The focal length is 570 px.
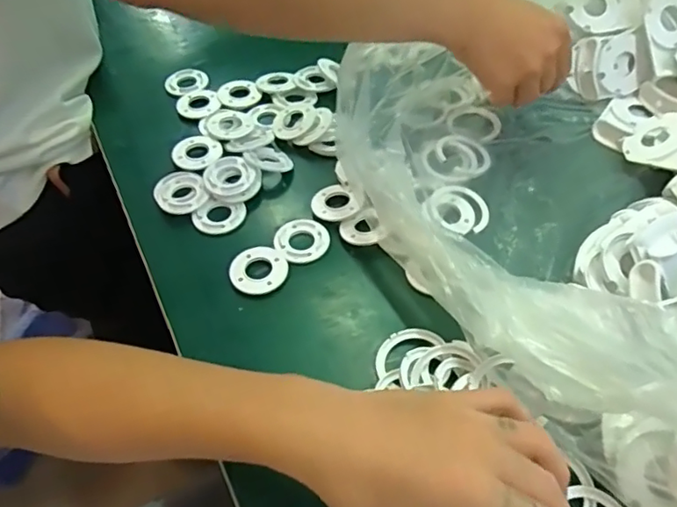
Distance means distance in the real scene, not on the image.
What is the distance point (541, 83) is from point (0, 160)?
48.3 cm

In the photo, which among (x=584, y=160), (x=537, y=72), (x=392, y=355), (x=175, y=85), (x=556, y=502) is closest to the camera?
(x=556, y=502)

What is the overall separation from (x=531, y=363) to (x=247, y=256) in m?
0.229

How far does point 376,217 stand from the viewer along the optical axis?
47.0 centimetres

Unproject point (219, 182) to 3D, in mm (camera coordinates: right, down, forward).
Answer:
(-104, -62, 497)

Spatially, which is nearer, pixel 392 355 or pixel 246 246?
pixel 392 355

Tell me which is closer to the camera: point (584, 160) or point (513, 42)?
point (513, 42)

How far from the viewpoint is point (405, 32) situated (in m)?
0.433

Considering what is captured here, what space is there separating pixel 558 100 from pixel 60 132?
0.488 m

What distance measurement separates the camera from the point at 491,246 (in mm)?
465

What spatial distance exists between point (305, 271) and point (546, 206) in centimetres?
21.7

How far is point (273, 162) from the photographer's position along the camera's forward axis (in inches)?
19.83

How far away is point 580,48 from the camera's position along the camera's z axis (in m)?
0.563

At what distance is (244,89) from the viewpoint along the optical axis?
59.2cm

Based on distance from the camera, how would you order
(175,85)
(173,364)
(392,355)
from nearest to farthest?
(173,364) < (392,355) < (175,85)

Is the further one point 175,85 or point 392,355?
point 175,85

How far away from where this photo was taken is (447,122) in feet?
1.855

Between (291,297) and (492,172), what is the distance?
0.218 m

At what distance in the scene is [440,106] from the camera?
570mm

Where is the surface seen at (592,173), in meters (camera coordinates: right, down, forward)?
(0.226, -0.072, 0.506)

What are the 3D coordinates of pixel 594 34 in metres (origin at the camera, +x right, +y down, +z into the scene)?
(0.248, -0.212, 0.552)

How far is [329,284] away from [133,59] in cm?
39.6

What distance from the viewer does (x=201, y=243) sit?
47.0 cm
